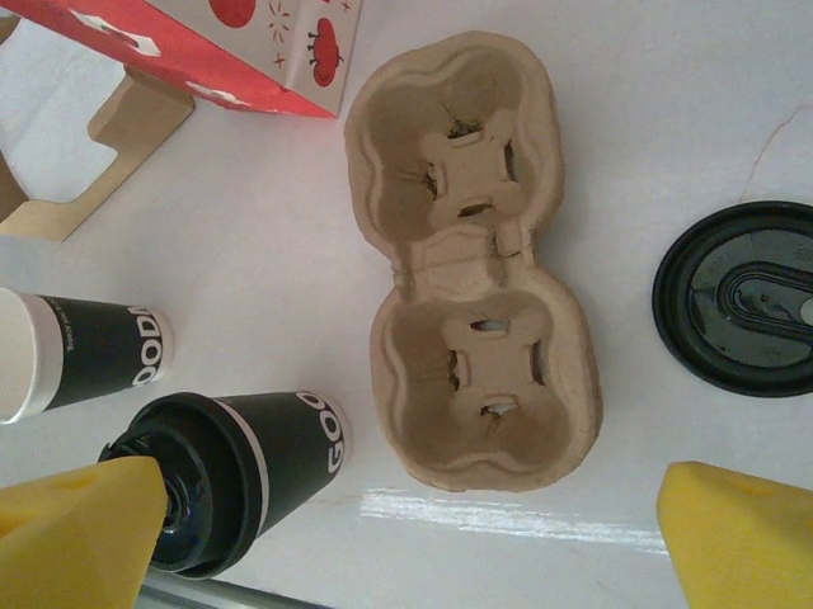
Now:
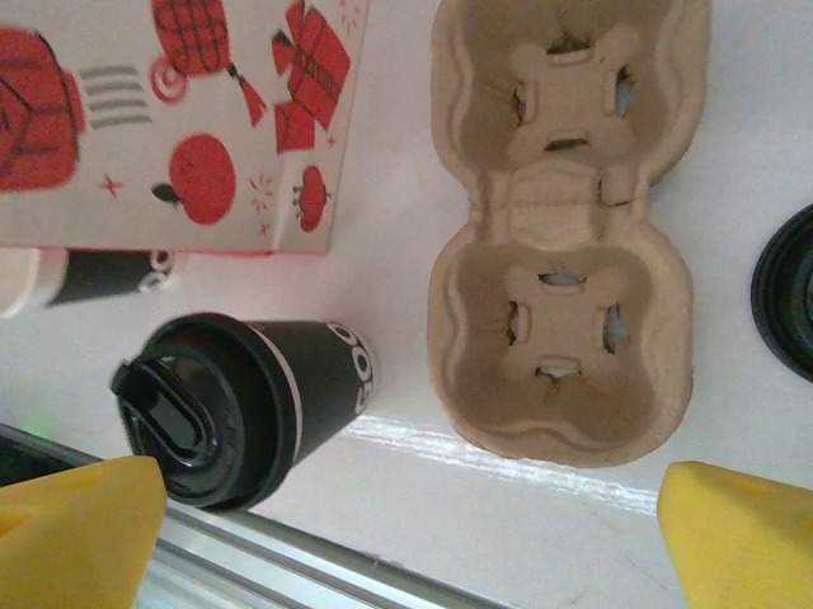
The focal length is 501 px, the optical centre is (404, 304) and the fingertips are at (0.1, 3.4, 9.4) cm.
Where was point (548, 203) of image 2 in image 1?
[453, 261]
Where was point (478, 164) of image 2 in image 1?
[397, 237]
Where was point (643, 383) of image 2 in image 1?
[561, 407]
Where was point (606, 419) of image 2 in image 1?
[538, 444]
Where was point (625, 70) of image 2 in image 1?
[510, 144]
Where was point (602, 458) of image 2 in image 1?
[534, 479]
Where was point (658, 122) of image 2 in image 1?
[531, 184]
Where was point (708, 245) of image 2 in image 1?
[609, 277]
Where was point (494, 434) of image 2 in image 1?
[441, 471]
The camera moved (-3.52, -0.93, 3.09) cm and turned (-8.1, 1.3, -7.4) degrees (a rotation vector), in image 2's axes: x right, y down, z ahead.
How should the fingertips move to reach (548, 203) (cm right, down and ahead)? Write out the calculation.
In image 1: (453, 261)
Lens distortion: small
With the camera's turn undone = (453, 261) rotated by (8.1, -1.3, 7.4) degrees = (452, 195)
Parallax in x = 452 − 548 = -96 px
Pixels from centre = 452 − 404 = 48 px
Depth = (focal length × move right − pixels from centre × move ahead) / parallax = (501 × (-3.52) − 48 × 3.09) / (-96) = (-1763.52 − 148.32) / (-96) = -1911.84 / (-96) = 19.9 cm
Right of the camera = (x − centre x) × depth / focal length = (548 − 404) × 19.9 / 501 = 5.7 cm
Down from the camera = (y − centre y) × depth / focal length = (203 − 304) × 19.9 / 501 = -4.0 cm
From the fingertips = (right, down, depth) − fingertips = (5.7, -4.0, 19.9) − (0.1, 3.4, 9.4) = (5.6, -7.4, 10.5) cm
Would closing now pinch that exact spot? no
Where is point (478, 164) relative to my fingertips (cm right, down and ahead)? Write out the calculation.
In image 1: (397, 237)
Lens distortion: small
With the camera's turn undone = (397, 237) rotated by (8.1, -1.3, 7.4) degrees = (399, 162)
Parallax in x = 399 − 478 = -79 px
Pixels from centre = 399 − 404 = -5 px
Depth = (focal length × move right − pixels from centre × move ahead) / parallax = (501 × (-3.52) − (-5) × 3.09) / (-79) = (-1763.52 − (-15.45)) / (-79) = -1748.07 / (-79) = 22.1 cm
Right of the camera = (x − centre x) × depth / focal length = (478 − 404) × 22.1 / 501 = 3.3 cm
Down from the camera = (y − centre y) × depth / focal length = (164 − 304) × 22.1 / 501 = -6.2 cm
From the fingertips = (right, down, depth) − fingertips = (3.3, -6.2, 22.1) − (0.1, 3.4, 9.4) = (3.2, -9.6, 12.7) cm
Would closing now pinch that exact spot? no
